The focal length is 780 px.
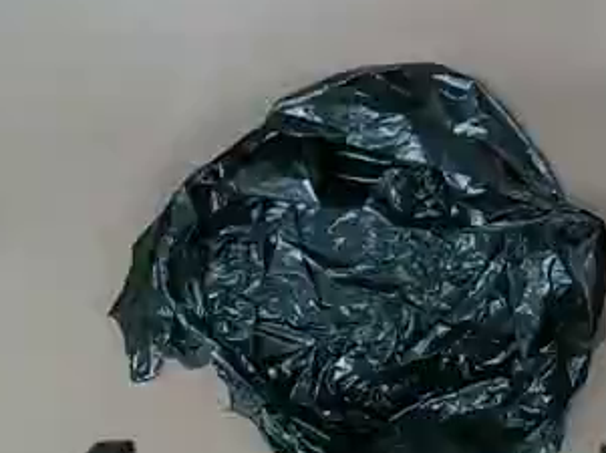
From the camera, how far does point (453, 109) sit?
1.834ft

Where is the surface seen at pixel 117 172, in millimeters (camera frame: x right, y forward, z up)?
(-147, 655, 44)

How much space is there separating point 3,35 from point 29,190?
124 millimetres

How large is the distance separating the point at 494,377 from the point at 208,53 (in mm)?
345

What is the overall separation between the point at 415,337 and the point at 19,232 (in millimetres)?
339

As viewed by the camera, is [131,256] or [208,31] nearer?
[208,31]

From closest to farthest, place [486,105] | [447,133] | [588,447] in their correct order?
1. [447,133]
2. [486,105]
3. [588,447]

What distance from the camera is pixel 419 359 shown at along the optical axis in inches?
25.61

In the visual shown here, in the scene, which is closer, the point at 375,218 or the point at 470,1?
the point at 375,218

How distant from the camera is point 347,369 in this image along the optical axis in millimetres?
662

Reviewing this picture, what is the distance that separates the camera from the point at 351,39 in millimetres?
598

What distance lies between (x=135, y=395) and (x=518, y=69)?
42.8 centimetres

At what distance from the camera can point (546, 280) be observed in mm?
600

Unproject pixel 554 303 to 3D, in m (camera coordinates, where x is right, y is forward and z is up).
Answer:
(0.199, 0.602, -0.061)

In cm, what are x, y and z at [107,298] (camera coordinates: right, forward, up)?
(-16.1, 68.8, -6.0)

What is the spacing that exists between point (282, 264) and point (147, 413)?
191 millimetres

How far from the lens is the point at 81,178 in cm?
66.1

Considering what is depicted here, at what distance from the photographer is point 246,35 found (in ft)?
2.000

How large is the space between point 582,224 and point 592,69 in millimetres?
133

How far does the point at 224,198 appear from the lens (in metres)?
0.610

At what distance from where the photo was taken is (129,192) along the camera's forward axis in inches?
25.91

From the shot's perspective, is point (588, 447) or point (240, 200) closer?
point (240, 200)

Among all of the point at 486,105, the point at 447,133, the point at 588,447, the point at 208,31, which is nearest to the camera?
the point at 447,133
